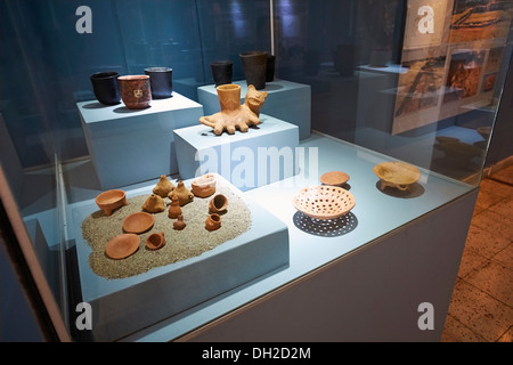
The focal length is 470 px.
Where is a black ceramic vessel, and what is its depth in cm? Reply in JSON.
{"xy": [254, 67], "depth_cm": 207.6}
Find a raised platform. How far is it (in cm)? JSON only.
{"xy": [177, 276], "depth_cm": 117.9}
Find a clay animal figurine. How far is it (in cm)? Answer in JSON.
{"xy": [235, 110], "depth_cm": 181.7}
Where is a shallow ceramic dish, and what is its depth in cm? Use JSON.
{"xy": [324, 202], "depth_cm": 155.5}
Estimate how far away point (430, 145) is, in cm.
185.1
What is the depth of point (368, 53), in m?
1.911
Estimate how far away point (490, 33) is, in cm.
162.0
